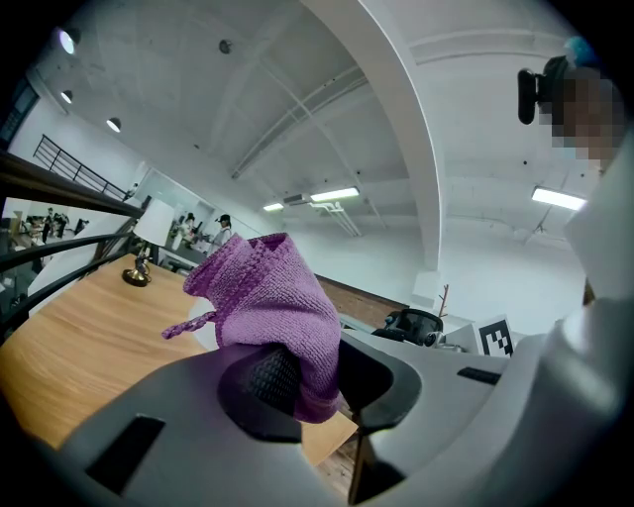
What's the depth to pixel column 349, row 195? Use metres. 2.713 m
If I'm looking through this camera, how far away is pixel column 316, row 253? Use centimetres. 477.3 cm
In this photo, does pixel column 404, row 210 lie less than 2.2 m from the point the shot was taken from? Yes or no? No
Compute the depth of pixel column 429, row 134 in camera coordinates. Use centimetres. 64.5 cm
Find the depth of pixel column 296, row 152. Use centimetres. 301.3 cm
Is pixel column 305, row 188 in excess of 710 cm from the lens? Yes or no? No
